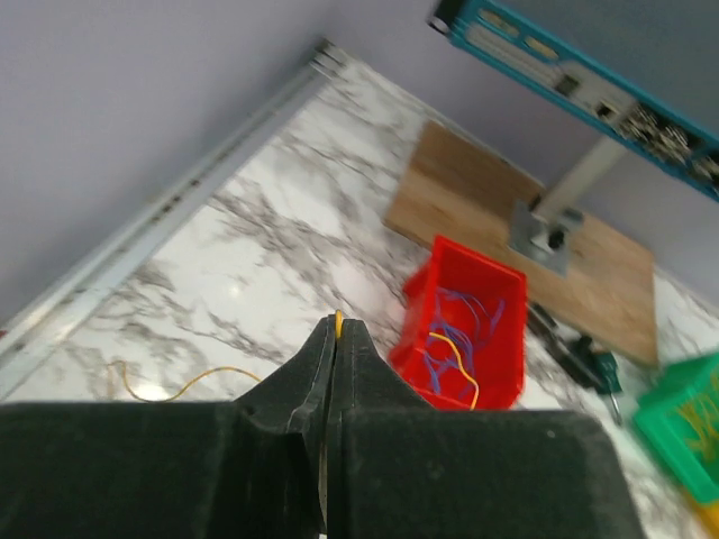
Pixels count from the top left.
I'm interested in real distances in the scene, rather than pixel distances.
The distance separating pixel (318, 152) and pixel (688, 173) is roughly 0.401 metres.
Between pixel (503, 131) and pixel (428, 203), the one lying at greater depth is pixel (503, 131).
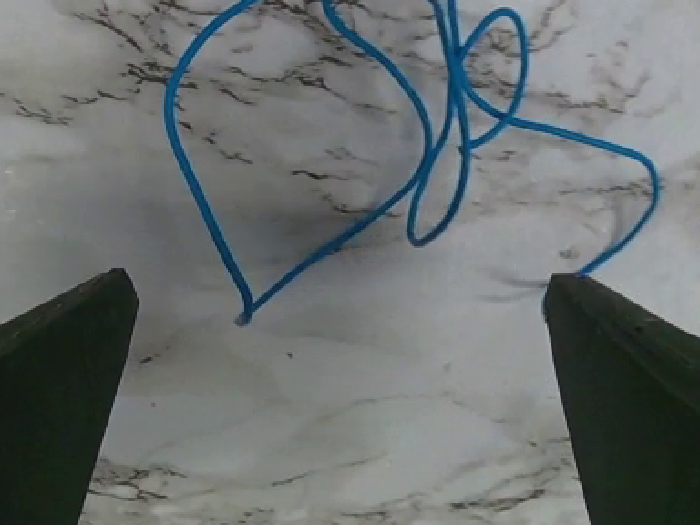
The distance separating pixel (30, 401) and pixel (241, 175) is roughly 0.078 metres.
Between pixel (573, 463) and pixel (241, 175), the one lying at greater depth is pixel (573, 463).
